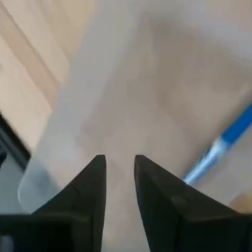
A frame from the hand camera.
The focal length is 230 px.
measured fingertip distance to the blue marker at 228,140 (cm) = 12
